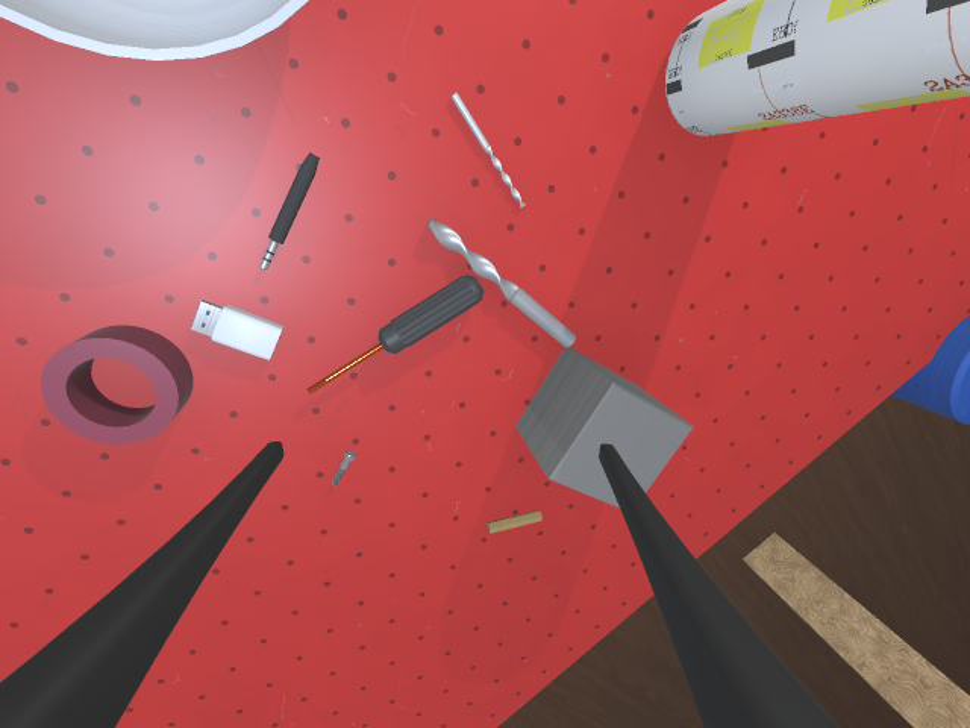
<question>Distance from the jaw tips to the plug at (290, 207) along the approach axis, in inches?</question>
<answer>~3.3 inches</answer>
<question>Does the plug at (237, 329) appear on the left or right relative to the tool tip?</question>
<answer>Left</answer>
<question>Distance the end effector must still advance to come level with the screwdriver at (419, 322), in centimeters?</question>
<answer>~8.6 centimeters</answer>
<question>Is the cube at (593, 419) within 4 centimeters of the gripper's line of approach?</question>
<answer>No</answer>
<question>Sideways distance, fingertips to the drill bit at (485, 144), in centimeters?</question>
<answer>1.5 centimeters to the right</answer>
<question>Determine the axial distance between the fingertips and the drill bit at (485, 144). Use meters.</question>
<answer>~0.108 meters</answer>
